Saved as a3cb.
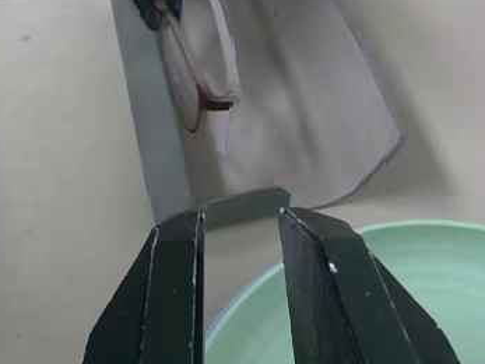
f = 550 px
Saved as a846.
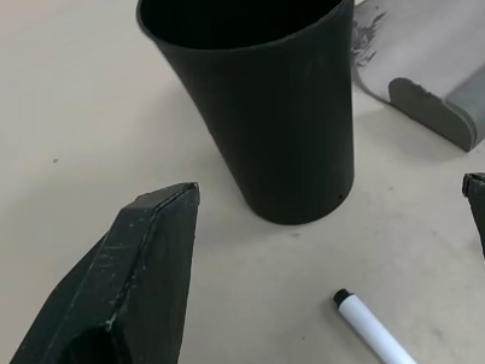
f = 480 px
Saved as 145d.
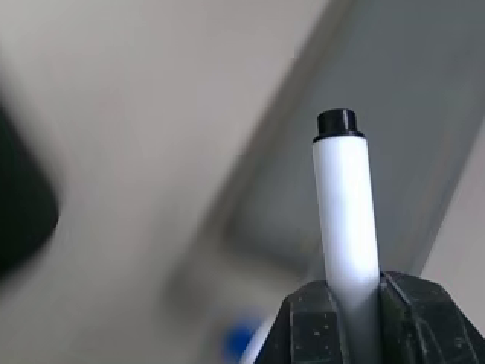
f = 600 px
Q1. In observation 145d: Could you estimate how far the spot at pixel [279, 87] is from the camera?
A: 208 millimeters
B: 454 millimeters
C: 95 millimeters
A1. A

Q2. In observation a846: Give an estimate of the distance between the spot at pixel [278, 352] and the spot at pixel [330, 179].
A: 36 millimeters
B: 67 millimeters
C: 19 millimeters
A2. B

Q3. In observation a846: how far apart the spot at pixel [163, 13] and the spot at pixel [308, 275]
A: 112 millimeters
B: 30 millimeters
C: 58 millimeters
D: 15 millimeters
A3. A

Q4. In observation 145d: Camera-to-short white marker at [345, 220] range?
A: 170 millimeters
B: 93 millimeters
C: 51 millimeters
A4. B

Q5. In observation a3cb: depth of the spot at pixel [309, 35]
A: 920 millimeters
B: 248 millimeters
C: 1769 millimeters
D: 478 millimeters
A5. B

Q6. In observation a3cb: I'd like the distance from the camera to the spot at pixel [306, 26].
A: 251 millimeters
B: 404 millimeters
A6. A

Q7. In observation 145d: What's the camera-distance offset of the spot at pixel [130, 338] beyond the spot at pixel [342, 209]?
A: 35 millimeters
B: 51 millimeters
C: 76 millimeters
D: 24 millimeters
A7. C

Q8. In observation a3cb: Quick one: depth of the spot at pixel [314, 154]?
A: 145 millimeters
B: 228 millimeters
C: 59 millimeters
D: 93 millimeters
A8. B

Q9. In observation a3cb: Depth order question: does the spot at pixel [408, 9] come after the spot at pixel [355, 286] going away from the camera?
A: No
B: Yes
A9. B

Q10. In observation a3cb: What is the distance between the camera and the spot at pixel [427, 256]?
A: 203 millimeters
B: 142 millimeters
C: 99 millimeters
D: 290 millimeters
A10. A

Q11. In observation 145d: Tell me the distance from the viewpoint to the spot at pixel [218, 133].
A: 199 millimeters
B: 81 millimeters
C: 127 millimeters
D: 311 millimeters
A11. A

